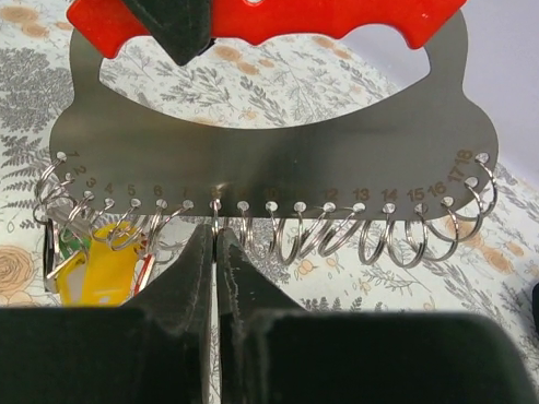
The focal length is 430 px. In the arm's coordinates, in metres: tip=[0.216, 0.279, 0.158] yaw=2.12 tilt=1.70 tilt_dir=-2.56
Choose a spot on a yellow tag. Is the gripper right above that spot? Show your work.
Yellow tag: at (109, 270)
Spot straight below the gripper: (215, 238)
Offset right in the image ≈ -0.035 m
Offset up in the image ≈ 0.005 m, ignoring height (the point only appears below the landing spot because of the viewpoint)
Image right, in the arm's axes = (cos(yaw), sin(yaw)) = (cos(2.12), sin(2.12)) = (-0.522, 0.853)
Image up, in the arm's axes = (-sin(yaw), cos(yaw)) = (-0.853, -0.522)
Move = offset right * image right + offset up * image up = -0.035 * (-0.522, 0.853) + 0.005 * (-0.853, -0.522) = (0.014, -0.032) m
Goal = tip + move = (0.216, 0.279) + (0.014, -0.032) = (0.230, 0.247) m
Distance to move = sqrt(0.014^2 + (-0.032)^2) = 0.035 m
Lined up (within 0.02 m)? 0.035 >= 0.02, so no
